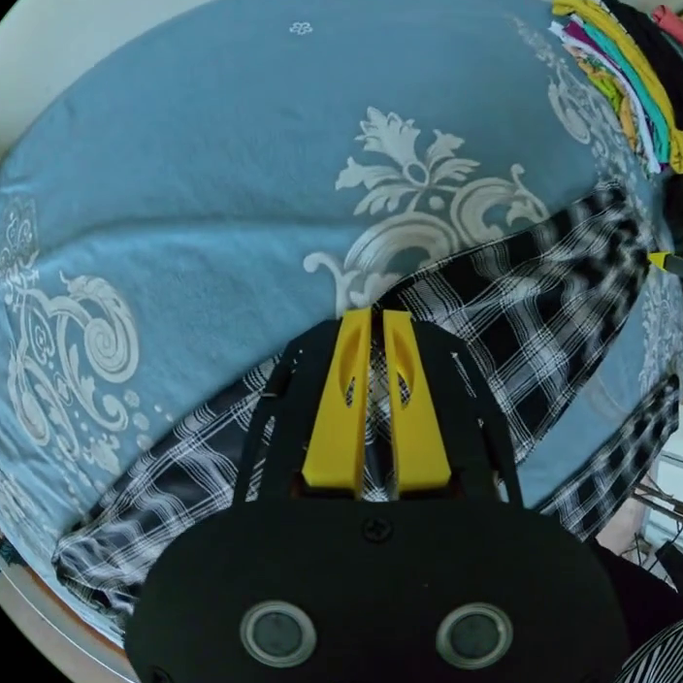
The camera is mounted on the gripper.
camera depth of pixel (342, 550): 46 mm
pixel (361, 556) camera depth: 45 mm
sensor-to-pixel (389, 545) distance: 46 mm
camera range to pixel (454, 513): 49 mm
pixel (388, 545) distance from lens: 46 mm
